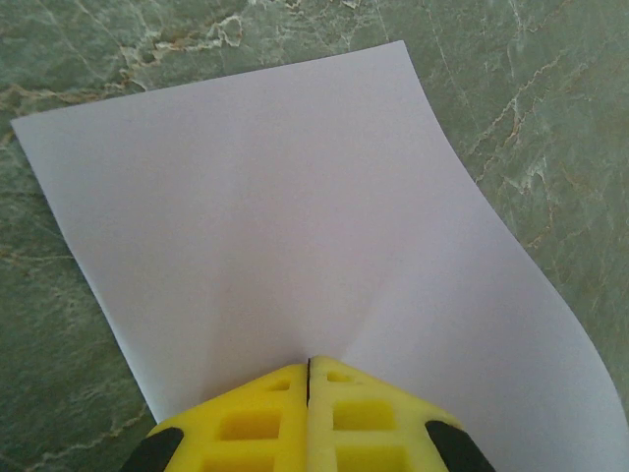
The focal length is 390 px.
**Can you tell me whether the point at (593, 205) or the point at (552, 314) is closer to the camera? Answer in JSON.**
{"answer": "point at (552, 314)"}

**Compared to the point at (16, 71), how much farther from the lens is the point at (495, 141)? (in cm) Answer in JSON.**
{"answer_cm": 8}

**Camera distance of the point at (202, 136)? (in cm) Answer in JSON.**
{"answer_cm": 8}

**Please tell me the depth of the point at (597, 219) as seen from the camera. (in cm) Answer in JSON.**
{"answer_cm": 20}

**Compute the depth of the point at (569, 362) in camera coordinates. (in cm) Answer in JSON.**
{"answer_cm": 17}

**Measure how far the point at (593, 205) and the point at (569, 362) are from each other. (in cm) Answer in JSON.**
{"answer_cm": 8}

